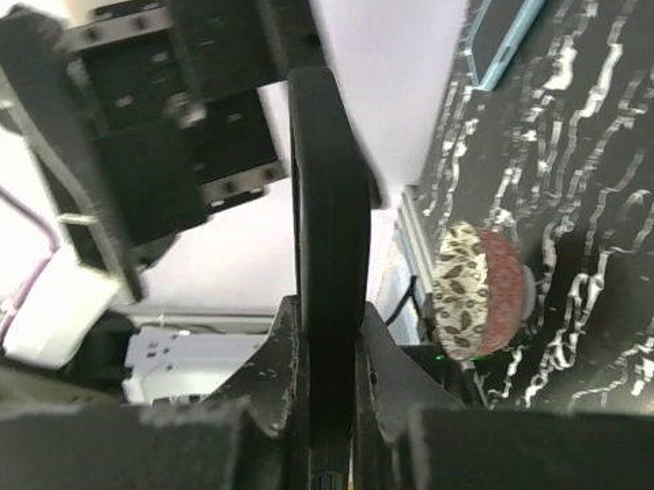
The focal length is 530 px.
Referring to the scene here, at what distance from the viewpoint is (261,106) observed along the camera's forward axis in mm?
255

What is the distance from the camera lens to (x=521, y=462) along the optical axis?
3.1cm

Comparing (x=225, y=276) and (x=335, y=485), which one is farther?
(x=225, y=276)

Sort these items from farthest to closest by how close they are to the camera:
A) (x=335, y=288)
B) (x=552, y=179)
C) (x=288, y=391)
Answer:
(x=552, y=179) → (x=335, y=288) → (x=288, y=391)

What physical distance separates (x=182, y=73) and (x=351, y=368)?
0.573 feet

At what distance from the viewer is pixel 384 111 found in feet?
2.38

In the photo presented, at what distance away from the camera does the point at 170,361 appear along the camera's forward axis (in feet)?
1.72

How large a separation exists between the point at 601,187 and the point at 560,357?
12.8cm

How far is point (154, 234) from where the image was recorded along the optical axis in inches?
9.43

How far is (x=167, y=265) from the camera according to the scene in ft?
2.90

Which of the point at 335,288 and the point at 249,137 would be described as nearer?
the point at 335,288

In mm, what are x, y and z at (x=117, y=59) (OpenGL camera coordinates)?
(-91, 81, -230)

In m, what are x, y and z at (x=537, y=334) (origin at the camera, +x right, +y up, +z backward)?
(0.168, -0.071, -0.421)

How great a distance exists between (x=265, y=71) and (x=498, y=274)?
23.8cm

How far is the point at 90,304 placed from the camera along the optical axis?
0.43m

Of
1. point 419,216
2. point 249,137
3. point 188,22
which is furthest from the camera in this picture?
point 419,216

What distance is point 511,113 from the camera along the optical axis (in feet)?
1.57

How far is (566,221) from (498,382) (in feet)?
0.57

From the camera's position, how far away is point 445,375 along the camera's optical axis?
1.893 ft

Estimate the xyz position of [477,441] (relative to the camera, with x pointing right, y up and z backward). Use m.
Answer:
(0.009, -0.012, -0.032)

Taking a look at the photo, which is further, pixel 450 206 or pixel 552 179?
pixel 450 206

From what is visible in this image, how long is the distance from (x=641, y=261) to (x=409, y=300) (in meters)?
0.46
